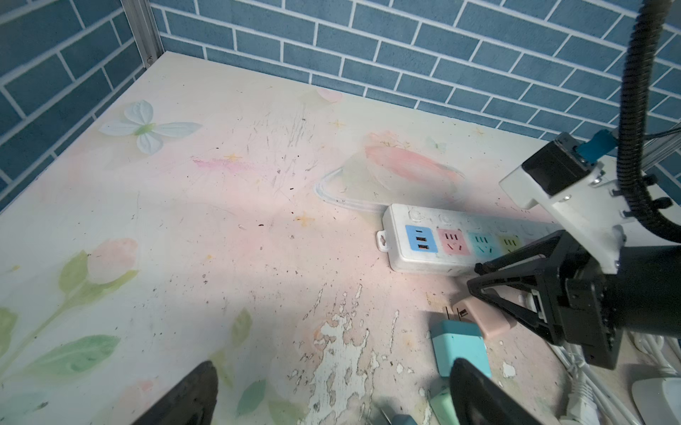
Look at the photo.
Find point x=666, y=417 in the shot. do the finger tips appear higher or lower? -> higher
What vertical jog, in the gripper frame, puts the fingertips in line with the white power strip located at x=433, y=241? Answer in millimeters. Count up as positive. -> -52
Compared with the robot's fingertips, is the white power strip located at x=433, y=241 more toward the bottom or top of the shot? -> top
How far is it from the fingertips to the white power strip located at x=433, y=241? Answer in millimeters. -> 221
